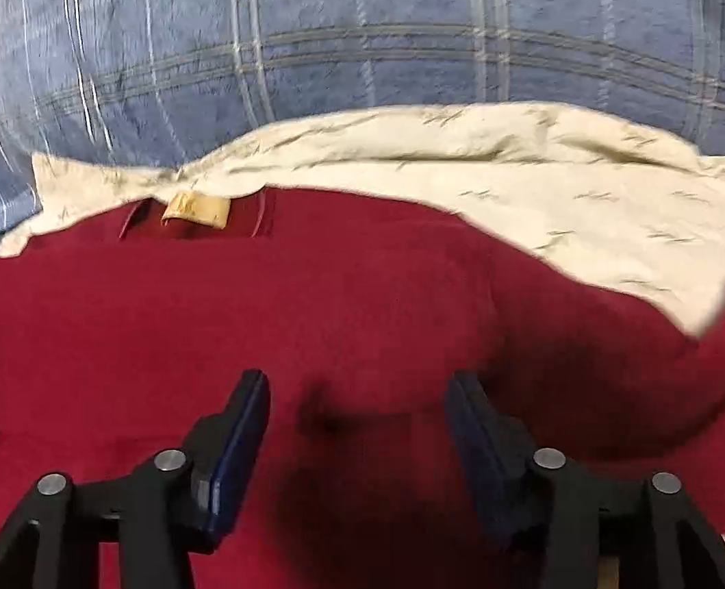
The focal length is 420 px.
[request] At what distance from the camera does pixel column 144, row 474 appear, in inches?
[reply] About 2.8 in
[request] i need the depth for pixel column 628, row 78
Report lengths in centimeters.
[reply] About 18.8 cm
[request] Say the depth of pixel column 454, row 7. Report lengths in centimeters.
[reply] About 19.7 cm
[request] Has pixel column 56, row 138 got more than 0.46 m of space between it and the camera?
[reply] No
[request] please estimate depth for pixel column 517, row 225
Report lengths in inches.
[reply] About 8.2 in
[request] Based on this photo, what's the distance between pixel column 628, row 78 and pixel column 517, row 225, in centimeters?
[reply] About 11.9 cm
